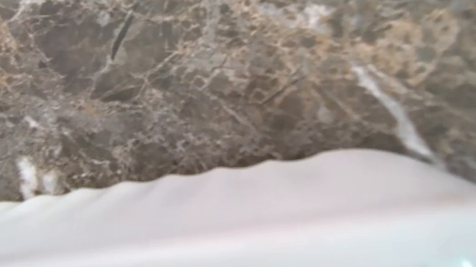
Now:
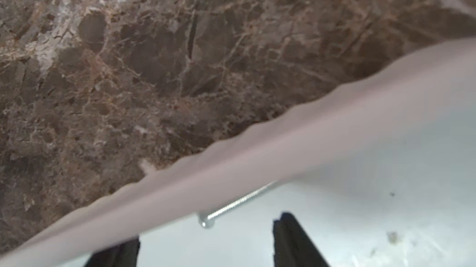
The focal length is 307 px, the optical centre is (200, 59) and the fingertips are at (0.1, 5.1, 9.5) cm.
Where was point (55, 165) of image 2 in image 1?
out of view
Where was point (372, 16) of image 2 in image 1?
[300, 73]
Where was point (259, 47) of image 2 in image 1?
[187, 70]
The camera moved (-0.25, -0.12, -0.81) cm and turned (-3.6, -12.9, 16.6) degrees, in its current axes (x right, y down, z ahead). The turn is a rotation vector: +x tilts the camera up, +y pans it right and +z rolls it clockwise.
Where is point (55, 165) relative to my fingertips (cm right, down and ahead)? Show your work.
In image 1: out of view, so can't triangulate
Depth ≈ 15.9 cm
Right of the camera ≈ -7.5 cm
Down from the camera ≈ 5.1 cm
From the fingertips = (right, down, depth) - fingertips = (-7.5, 5.1, 15.9) - (0.1, 5.1, 9.5) = (-7.6, 0.0, 6.4) cm
Between the fingers? no
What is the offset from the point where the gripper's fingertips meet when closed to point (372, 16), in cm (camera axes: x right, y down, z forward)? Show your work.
In image 1: (300, 73)
Lens distortion: small
Corrected for the turn = (300, 73) rotated by (3.6, 12.9, -16.6) degrees = (380, 11)
Disparity in x = 380 - 372 = 8 px, too small to triangulate
Depth ≈ 9.8 cm
Right of the camera = (x - centre x) · depth / focal length = (372 - 200) · 9.8 / 307 = 5.5 cm
Down from the camera = (y - centre y) · depth / focal length = (16 - 59) · 9.8 / 307 = -1.4 cm
From the fingertips = (right, down, depth) - fingertips = (5.5, -1.4, 9.8) - (0.1, 5.1, 9.5) = (5.4, -6.5, 0.3) cm
Between the fingers? no
